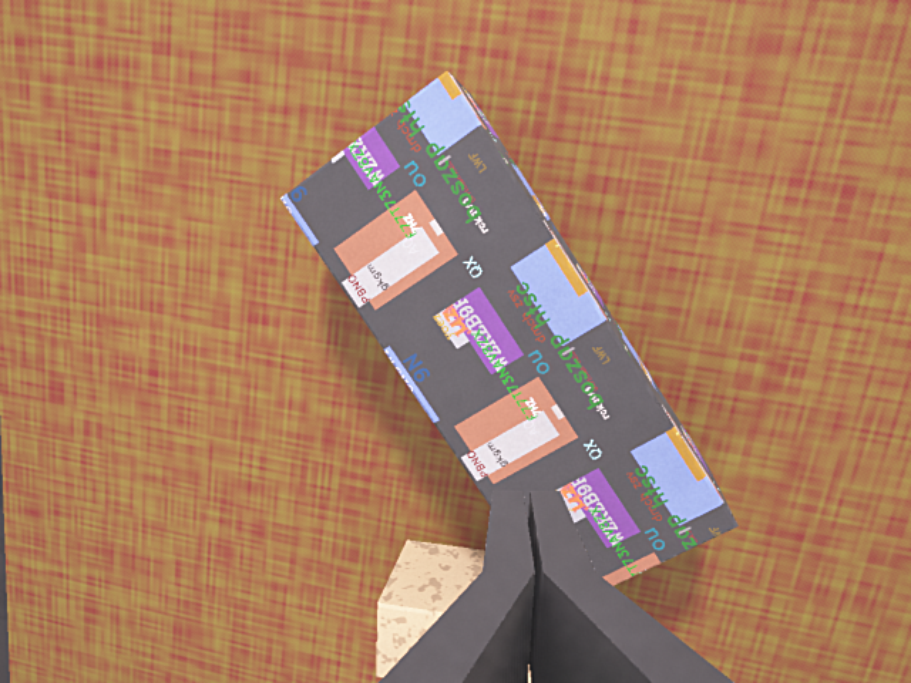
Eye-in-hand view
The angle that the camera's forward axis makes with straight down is 16 deg.
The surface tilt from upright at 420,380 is 90 deg.
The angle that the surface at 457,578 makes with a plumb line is 0 deg.
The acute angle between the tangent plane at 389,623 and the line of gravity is 90 deg.
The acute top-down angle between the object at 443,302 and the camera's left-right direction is 56 deg.
